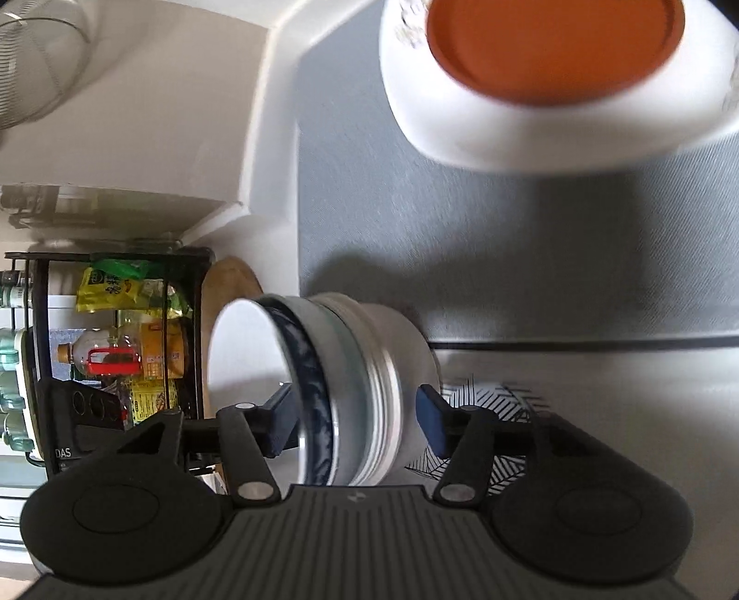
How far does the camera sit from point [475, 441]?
about 7.7 cm
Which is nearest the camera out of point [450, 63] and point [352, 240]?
point [450, 63]
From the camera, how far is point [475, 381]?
about 17.1 cm
